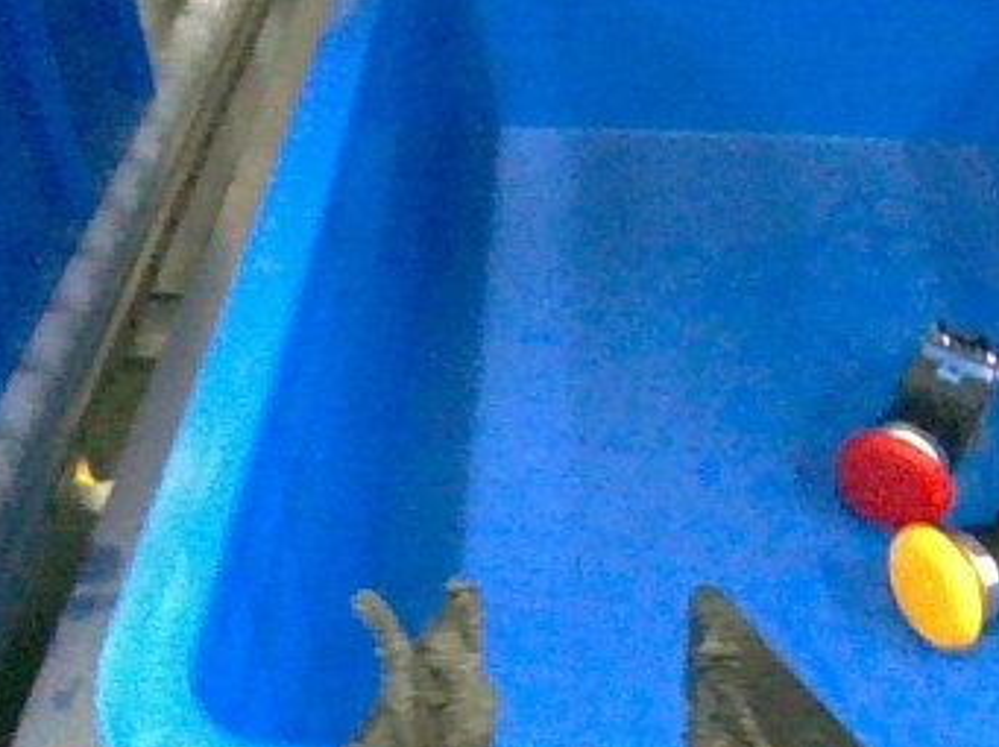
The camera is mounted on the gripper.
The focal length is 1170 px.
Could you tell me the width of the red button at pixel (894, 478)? 3.7 centimetres wide.
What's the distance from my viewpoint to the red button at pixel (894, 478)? Looks like 37.3 centimetres.
